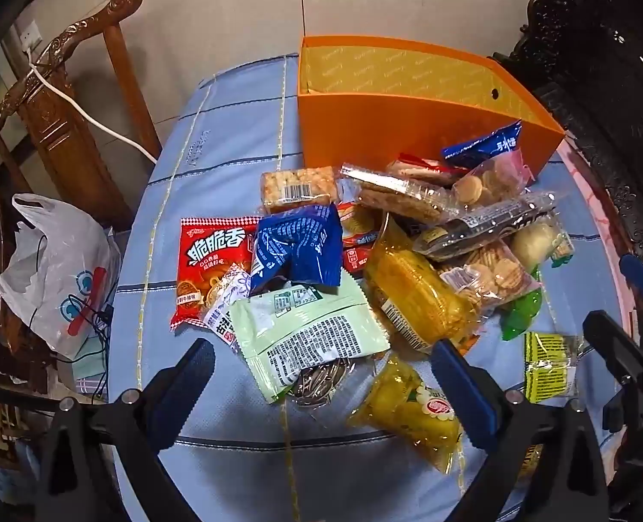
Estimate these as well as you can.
Input: Give the depth of the spot at pixel (303, 455) relative to the camera. Use m.
Output: 0.178 m
Input: Give the depth of the spot at pixel (296, 162) relative to the camera. Use m.
Output: 0.312 m
Input: Give the depth of the spot at pixel (315, 483) relative to the camera. Use m.
Output: 0.166 m
Input: Give the depth of the spot at pixel (428, 315) relative to the camera. Use m.
Output: 0.160 m
Input: Give the depth of the spot at pixel (224, 168) relative to the camera. Use m.
Output: 0.320 m
Input: Give the depth of the spot at pixel (159, 171) relative to the camera. Use m.
Output: 0.340 m
Input: From the spot at pixel (428, 315), how far is the spot at pixel (296, 162), in m?
Output: 0.241 m
Input: Estimate how far the spot at pixel (315, 483) lies from the spot at pixel (159, 171) in the physical scene. Use m.
Output: 0.449 m
